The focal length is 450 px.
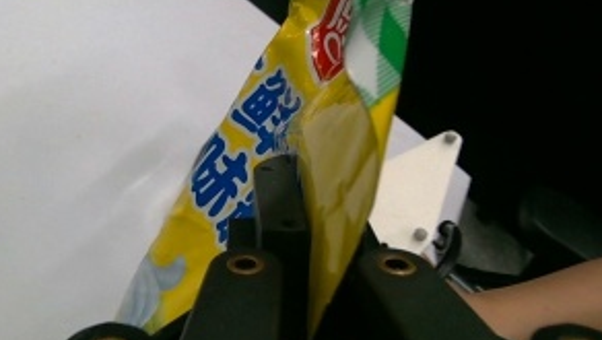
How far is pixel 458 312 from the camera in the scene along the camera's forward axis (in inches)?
2.59

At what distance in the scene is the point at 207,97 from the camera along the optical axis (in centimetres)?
43.9

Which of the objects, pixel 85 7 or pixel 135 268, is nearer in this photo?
pixel 135 268

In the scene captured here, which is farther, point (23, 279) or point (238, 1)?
point (238, 1)

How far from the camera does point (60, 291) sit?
0.263 m

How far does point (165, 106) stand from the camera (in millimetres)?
405

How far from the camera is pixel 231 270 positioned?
7.2cm

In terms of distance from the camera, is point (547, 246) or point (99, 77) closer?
point (99, 77)

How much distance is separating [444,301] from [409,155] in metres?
0.453

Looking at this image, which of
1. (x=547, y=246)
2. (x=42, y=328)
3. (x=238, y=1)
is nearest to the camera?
(x=42, y=328)

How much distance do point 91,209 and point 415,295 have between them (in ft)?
0.956

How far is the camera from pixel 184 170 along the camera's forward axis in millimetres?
372

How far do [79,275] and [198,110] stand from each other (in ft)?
0.656

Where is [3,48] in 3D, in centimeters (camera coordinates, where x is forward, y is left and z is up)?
(34.7, 24.7, 10.2)

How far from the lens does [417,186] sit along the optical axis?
18.41 inches

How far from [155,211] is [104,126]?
0.086m

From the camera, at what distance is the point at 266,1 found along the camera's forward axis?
0.636 meters

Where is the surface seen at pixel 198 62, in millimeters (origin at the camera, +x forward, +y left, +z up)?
(463, 107, 112)

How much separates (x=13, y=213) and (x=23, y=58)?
5.88 inches

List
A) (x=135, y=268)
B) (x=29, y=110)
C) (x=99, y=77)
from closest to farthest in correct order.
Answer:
1. (x=135, y=268)
2. (x=29, y=110)
3. (x=99, y=77)

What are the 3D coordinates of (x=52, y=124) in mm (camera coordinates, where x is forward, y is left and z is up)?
(330, 194, 36)

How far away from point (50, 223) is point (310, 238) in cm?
26.6

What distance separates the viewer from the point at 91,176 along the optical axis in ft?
1.057
